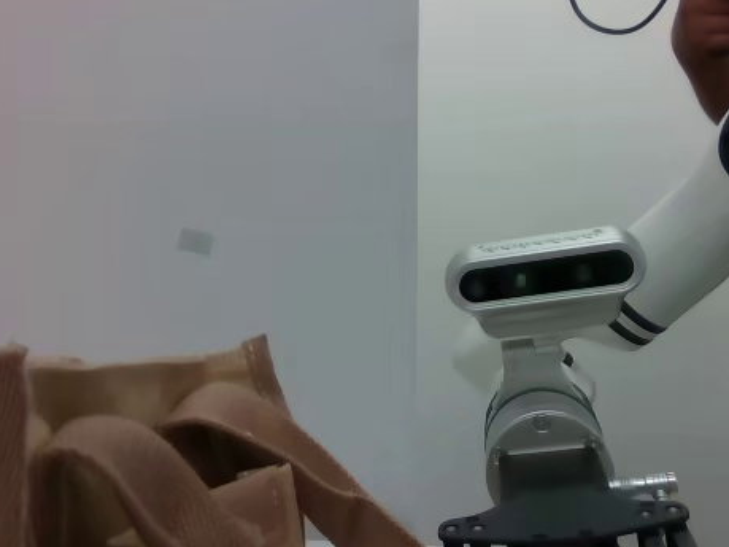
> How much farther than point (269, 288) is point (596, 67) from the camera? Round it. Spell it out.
Eighty-three centimetres
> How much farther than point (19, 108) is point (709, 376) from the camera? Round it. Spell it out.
Ninety-four centimetres
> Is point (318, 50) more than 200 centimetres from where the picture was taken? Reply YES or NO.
NO
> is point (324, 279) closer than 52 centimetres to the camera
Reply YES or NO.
NO
